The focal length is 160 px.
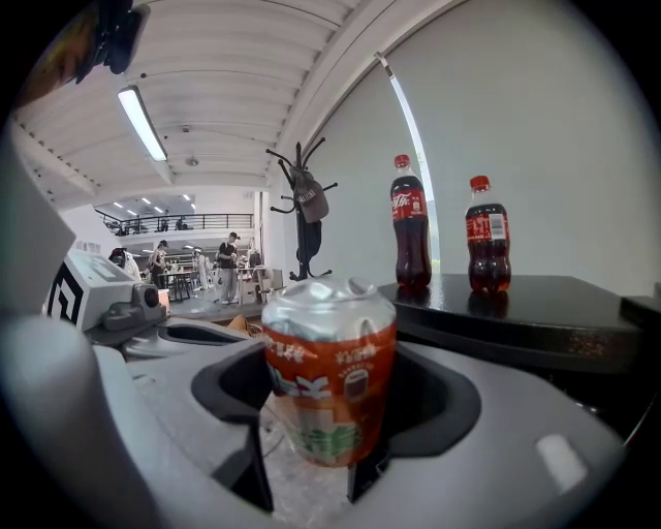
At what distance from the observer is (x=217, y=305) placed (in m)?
2.869

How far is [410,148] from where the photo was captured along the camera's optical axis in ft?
2.121

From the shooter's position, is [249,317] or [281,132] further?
[249,317]

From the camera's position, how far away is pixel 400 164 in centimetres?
25.2

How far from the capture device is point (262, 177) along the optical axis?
9.199 ft

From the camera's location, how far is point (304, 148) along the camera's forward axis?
1.743 meters

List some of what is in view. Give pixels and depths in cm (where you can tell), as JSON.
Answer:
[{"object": "tall cola bottle", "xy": [410, 223], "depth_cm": 23.4}, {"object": "short cola bottle", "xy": [488, 236]}, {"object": "black mini fridge", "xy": [538, 311]}, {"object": "orange drink can", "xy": [327, 372], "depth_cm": 5.2}]

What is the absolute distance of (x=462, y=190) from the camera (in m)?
0.484

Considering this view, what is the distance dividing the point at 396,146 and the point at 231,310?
3328 mm

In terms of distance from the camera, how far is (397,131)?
68.9 centimetres

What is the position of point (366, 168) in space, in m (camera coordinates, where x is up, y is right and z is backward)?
(0.632, 0.234, -0.938)

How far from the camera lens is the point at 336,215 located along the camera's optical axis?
128.4cm

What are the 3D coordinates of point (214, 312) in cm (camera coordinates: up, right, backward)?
(-92.9, -220.8, -248.3)

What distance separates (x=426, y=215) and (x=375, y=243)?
712mm

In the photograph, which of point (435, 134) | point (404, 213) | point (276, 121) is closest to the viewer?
point (404, 213)

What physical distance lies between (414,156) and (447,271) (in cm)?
57.7

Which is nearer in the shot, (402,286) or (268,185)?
(402,286)

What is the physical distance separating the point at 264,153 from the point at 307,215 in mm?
2391
